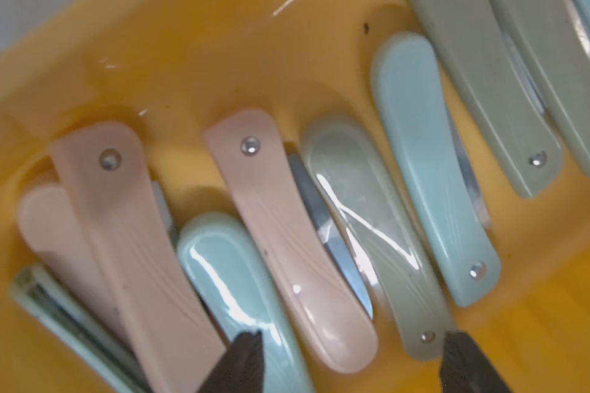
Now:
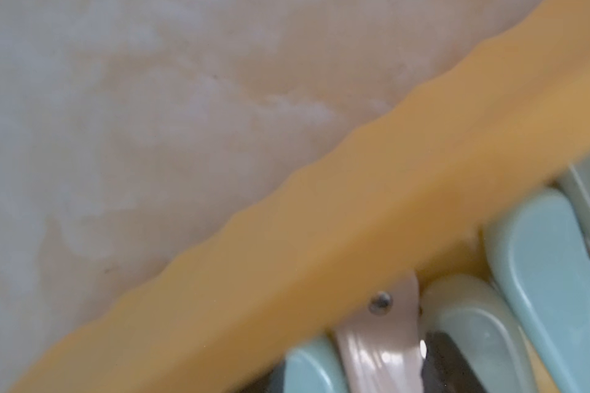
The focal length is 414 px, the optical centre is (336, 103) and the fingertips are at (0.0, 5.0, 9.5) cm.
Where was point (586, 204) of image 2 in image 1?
[441, 41]
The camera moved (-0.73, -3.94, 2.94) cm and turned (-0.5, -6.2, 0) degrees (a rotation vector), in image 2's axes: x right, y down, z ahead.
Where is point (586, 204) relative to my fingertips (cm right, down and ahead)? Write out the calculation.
Same point in image 1: (441, 41)
Lens distortion: small
Corrected for the turn = (441, 41) rotated by (0.5, 6.2, 0) degrees = (490, 35)
Parallax in y = 35 - 204 = -169 px
Pixels from centre = 35 - 103 = -68 px
Depth = (focal length * move down - pixels from centre * move ahead) / parallax = (414 * (-3.94) - (-68) * 2.94) / (-169) = (-1631.16 - (-199.92)) / (-169) = -1431.24 / (-169) = 8.5 cm
Right of the camera ~ 5.1 cm
Down from the camera ~ 1.9 cm
From the fingertips = (right, down, depth) - fingertips = (5.1, 1.9, 8.5) - (0.0, 5.0, 9.5) = (5.1, -3.1, -1.0) cm
Between the fingers? no
